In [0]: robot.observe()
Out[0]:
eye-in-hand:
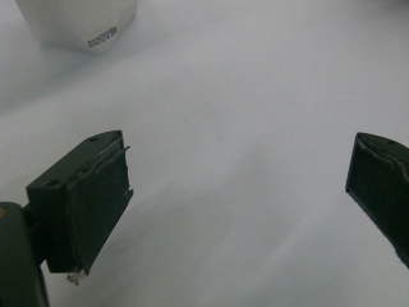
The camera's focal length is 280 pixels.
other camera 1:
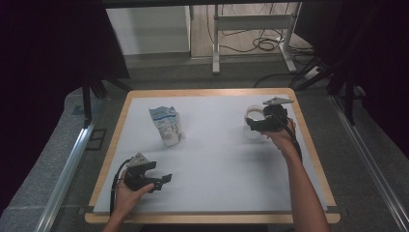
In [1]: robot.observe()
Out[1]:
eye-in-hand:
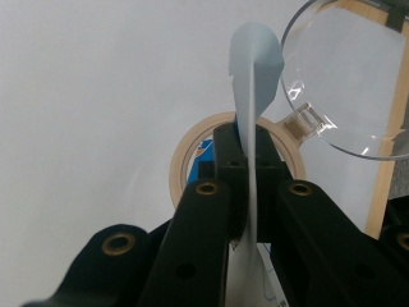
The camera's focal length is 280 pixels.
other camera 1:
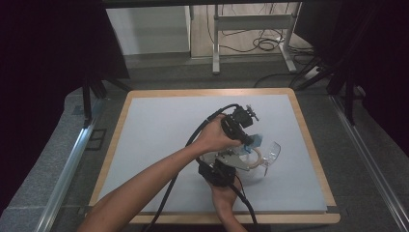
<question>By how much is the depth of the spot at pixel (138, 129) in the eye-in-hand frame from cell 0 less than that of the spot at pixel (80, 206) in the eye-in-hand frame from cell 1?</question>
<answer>9.1 cm.</answer>
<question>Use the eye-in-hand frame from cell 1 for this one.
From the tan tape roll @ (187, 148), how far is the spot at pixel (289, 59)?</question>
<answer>About 7.2 cm.</answer>
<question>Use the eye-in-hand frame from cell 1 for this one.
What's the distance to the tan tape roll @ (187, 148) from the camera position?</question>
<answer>About 15.8 cm.</answer>
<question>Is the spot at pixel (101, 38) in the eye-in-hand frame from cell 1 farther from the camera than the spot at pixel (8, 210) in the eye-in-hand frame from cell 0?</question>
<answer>Yep.</answer>
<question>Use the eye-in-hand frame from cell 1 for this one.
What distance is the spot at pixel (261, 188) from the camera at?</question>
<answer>About 8.8 cm.</answer>
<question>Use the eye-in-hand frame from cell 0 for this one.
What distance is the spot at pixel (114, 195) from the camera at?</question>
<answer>About 8.6 cm.</answer>
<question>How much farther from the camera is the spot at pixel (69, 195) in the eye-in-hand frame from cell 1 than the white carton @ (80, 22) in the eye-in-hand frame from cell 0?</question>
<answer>9.0 cm.</answer>
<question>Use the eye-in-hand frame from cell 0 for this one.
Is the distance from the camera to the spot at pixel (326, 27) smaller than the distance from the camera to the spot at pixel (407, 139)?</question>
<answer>Nope.</answer>
